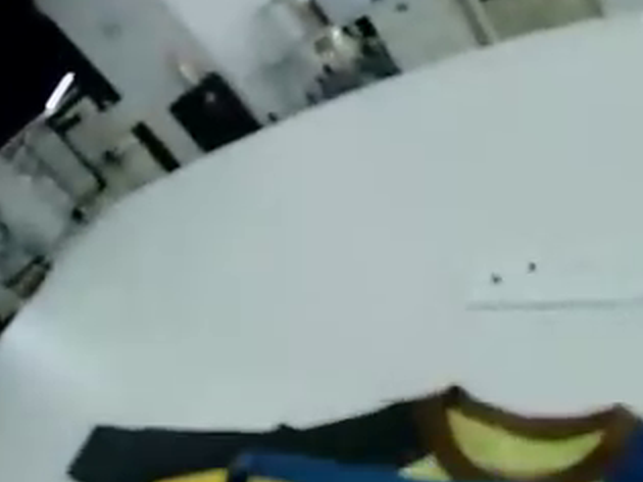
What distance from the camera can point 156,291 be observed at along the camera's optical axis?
0.712 meters

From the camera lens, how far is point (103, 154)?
492.4 cm

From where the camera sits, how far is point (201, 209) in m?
0.914

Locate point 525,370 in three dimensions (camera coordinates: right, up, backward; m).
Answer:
(0.150, -0.087, -0.272)

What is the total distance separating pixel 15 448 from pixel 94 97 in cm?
308.7

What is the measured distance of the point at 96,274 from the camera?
1023 millimetres

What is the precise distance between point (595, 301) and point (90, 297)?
99.2cm

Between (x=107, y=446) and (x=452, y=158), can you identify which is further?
(x=452, y=158)

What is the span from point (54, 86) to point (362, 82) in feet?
13.929

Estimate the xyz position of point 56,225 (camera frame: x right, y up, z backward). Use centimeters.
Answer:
(-344.2, 25.7, -482.9)

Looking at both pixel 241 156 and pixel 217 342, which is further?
pixel 241 156

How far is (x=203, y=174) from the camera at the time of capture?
3.744 feet

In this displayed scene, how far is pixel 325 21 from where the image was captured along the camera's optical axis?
7.271ft

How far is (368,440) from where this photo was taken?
29.1cm

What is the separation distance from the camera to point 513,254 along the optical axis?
0.359 meters

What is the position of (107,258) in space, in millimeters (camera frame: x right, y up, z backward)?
(-592, -43, -1081)

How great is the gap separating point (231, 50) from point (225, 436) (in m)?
2.598

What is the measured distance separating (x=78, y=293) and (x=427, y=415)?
3.350 ft

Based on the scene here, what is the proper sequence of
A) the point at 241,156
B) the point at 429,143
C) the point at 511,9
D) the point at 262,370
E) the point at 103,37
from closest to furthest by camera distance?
the point at 262,370 < the point at 429,143 < the point at 241,156 < the point at 103,37 < the point at 511,9

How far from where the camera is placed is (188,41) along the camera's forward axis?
2359mm

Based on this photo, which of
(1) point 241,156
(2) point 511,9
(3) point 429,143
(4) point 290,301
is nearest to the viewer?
(4) point 290,301

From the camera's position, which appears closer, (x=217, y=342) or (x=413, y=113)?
(x=217, y=342)

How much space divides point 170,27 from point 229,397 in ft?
8.394
